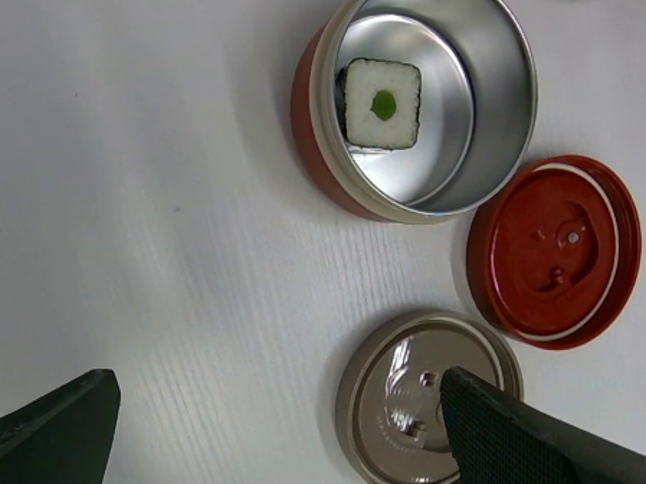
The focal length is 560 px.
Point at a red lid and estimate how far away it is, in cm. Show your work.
Pixel: (556, 244)
Endpoints: (553, 159), (553, 347)
Size in the image = 347 - 159 = 188 px
True size ~ 11.5 cm
Distance = focal length * true size / size in the image = 560 * 11.5 / 188 = 34.3 cm
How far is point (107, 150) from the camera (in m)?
0.265
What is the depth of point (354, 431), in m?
0.317
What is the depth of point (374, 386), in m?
0.316
